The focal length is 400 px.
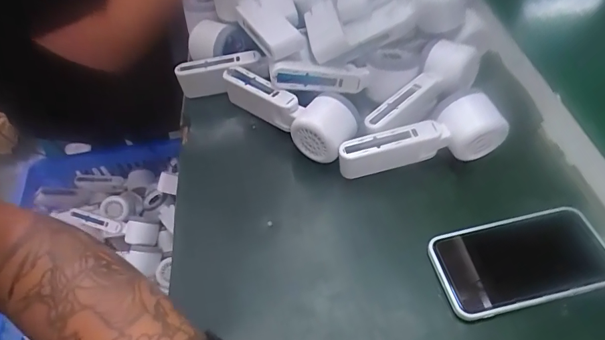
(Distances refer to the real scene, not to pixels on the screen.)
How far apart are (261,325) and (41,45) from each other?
49.4 centimetres

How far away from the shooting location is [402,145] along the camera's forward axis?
382 mm

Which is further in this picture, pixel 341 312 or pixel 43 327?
pixel 341 312

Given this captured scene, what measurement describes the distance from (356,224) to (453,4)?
0.895 ft

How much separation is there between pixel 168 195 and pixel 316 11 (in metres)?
0.47

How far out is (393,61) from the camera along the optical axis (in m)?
0.44

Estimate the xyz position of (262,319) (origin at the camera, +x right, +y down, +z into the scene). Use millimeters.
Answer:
(-33, 123, 326)

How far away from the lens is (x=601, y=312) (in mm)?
321

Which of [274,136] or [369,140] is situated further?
[274,136]

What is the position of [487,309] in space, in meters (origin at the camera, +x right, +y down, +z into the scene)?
(0.148, 0.112, 0.317)

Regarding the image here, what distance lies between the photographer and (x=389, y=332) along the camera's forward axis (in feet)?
1.03

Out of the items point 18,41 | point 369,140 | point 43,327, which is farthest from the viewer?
point 18,41

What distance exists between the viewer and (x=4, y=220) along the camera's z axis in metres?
0.28

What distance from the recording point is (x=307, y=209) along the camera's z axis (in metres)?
0.39

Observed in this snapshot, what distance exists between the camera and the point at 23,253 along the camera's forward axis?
0.28 m

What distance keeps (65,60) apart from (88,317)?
1.512 feet

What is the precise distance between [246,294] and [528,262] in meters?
0.24

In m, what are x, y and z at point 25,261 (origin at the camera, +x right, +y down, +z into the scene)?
(-0.191, 0.063, 0.273)

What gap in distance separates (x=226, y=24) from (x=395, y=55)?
194 mm

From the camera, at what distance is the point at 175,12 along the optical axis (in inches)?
15.04

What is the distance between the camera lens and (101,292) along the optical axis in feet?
0.86

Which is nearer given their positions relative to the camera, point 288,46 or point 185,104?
point 288,46

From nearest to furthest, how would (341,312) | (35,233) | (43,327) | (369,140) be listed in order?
1. (43,327)
2. (35,233)
3. (341,312)
4. (369,140)
